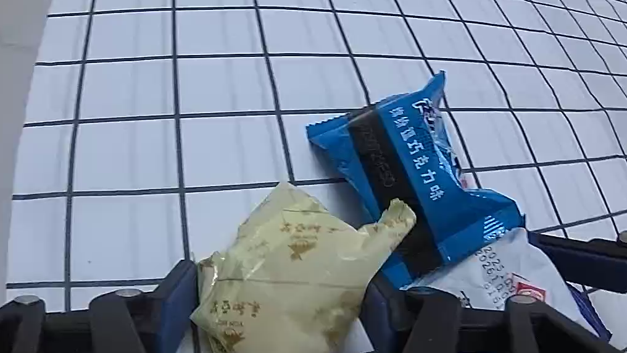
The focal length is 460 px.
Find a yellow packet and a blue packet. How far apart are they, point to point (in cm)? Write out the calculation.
Yellow packet: pixel (281, 298), depth ≈ 12.7 cm
Blue packet: pixel (390, 148), depth ≈ 17.7 cm
Gap in the image plane ≈ 6.2 cm
Depth gap = 17.7 - 12.7 = 5.0 cm
Total distance = √(gap in the image plane² + depth gap²) = √(6.2² + 5.0²) = 8.0 cm
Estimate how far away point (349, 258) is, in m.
0.13
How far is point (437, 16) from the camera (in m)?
0.29
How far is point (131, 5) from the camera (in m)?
0.25
